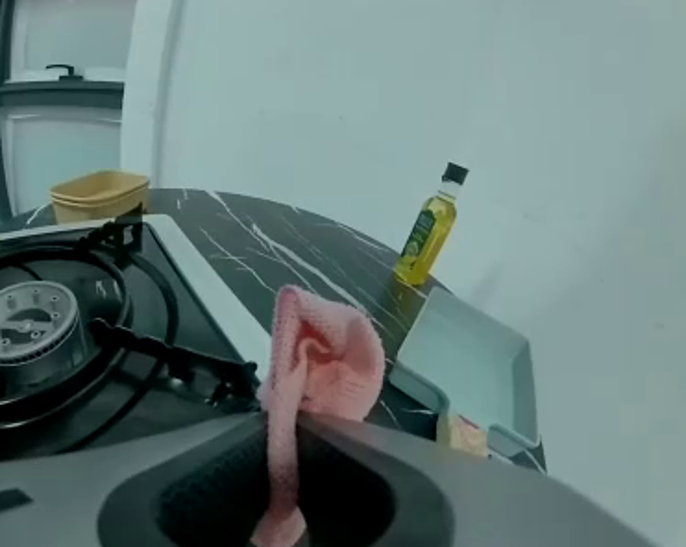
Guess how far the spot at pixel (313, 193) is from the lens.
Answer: 90.7 cm
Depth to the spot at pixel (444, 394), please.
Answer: 24.5 cm
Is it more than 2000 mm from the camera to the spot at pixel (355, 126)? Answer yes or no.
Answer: no
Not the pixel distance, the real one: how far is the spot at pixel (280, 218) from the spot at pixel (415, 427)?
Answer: 47.1 cm
